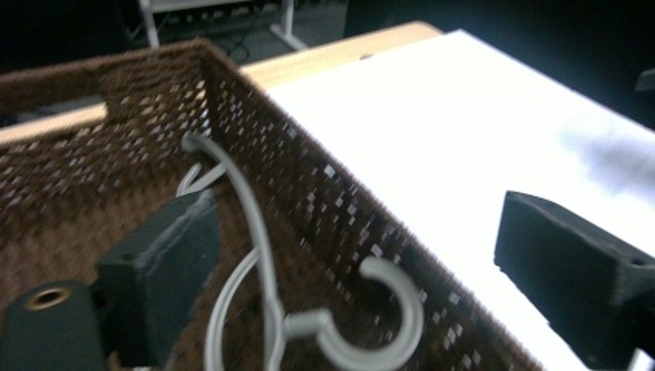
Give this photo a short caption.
Grey hanger in a brown woven basket

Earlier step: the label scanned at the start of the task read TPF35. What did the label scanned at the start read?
TPF35

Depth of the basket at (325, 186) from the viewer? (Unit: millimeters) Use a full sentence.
Looking through the camera, the basket at (325, 186) is about 234 mm away.

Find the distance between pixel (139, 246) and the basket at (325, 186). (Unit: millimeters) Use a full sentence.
Pixel (139, 246) and the basket at (325, 186) are 174 mm apart.

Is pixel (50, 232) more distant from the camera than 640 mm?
Nope.

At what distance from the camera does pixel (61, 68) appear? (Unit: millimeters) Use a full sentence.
The z-distance from the camera to pixel (61, 68) is 238 mm.

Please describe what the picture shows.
Dark gripper fingers are above a brown woven basket holding a grey hanger, with a white sheet on the table beside it.

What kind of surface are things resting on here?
They are on a light wooden tabletop with a white sheet covering part of it.

